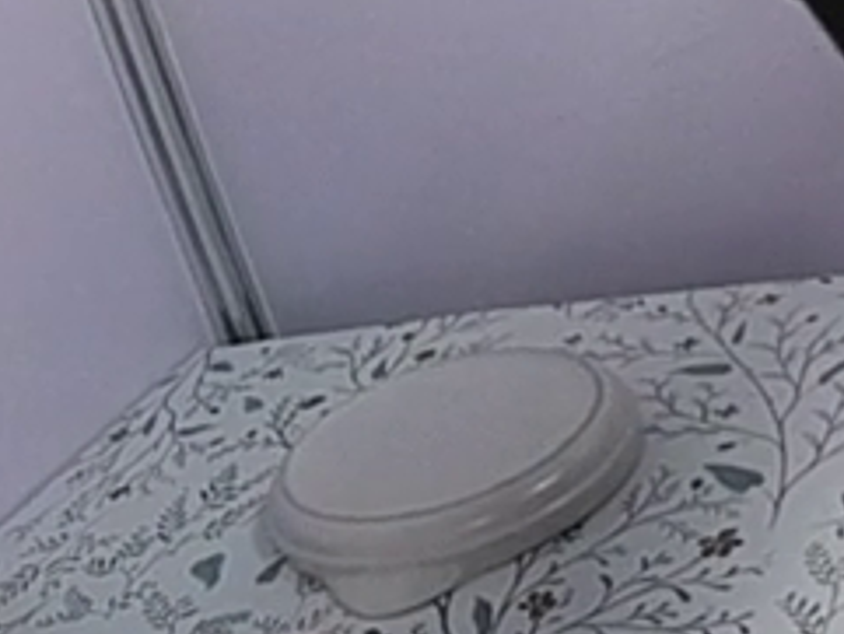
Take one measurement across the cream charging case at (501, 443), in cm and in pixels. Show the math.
Physical span ≈ 17.2 cm
Opposite edges: (286, 552), (621, 384)
Apparent span = √((621 - 286)² + (552 - 384)²) = 375 px
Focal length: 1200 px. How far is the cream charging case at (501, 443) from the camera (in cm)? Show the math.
Depth = focal length × physical span / apparent span = 1200 × 17.2 / 375 = 55.0 cm
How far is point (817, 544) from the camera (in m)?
0.445
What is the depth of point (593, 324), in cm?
69.2
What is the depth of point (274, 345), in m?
0.822
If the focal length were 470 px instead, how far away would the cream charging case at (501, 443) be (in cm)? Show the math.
Depth = focal length × physical span / apparent span = 470 × 17.2 / 375 = 21.6 cm
